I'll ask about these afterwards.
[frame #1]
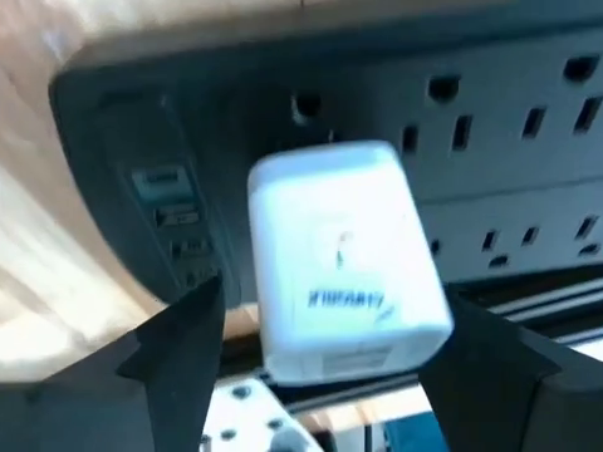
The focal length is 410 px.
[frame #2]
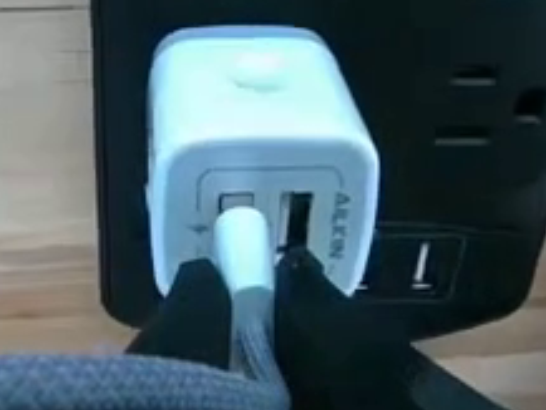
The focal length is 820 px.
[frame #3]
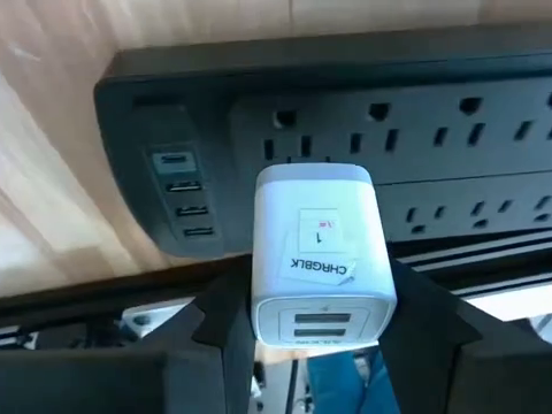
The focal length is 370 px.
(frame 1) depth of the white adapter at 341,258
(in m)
0.073 m
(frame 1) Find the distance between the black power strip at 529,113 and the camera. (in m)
0.108 m
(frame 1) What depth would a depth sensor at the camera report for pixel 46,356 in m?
0.209 m
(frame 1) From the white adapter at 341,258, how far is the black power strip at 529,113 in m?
0.072 m
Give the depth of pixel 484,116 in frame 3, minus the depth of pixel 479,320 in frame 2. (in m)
-0.064 m
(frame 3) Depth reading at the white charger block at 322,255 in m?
0.083 m
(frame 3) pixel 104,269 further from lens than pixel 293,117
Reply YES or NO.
YES
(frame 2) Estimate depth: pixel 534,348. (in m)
0.246 m
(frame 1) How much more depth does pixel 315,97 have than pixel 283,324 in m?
0.025 m
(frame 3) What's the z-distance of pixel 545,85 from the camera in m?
0.125 m
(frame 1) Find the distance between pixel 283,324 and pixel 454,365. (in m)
0.037 m
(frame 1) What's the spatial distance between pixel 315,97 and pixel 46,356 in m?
0.206 m
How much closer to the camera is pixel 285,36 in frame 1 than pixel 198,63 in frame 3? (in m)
0.035 m
